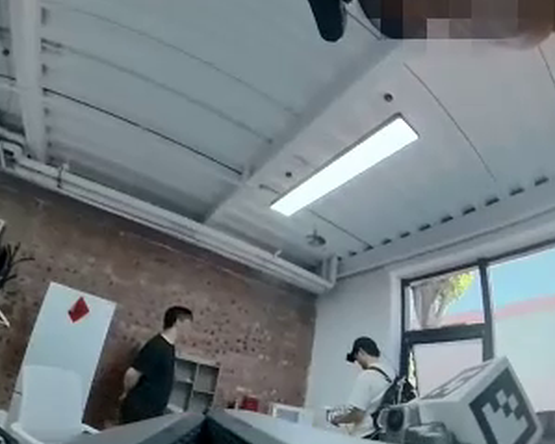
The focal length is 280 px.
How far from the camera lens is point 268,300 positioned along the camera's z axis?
3.432m

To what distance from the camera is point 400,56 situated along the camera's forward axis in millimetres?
1415

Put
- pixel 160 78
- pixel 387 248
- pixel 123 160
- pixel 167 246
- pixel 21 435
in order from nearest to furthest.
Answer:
1. pixel 21 435
2. pixel 160 78
3. pixel 123 160
4. pixel 167 246
5. pixel 387 248

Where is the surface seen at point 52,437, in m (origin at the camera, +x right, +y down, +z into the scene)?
(-1.201, 1.205, 0.937)

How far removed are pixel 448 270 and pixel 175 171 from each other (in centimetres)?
302.0

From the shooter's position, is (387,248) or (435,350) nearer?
(435,350)

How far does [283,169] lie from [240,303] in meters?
1.629

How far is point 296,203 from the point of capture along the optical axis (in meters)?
2.238

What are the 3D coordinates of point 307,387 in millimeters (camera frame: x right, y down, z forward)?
(477, 2112, 3328)

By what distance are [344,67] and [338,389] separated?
3.146m

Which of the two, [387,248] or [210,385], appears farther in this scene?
[387,248]

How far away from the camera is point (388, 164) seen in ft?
7.525

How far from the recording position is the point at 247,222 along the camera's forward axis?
3259mm

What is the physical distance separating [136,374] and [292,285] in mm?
2499

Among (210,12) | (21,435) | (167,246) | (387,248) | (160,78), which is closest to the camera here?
(21,435)

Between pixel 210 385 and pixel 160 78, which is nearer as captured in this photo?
pixel 160 78

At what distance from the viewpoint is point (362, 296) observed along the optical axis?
3368 mm

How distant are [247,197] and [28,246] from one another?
2.220 meters

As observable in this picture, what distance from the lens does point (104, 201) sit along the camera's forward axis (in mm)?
2365

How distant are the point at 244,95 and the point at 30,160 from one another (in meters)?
1.969

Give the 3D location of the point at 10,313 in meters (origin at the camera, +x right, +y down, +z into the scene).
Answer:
(-2.274, 0.730, 1.615)

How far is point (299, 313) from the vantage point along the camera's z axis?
145.23 inches

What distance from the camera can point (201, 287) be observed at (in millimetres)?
2931
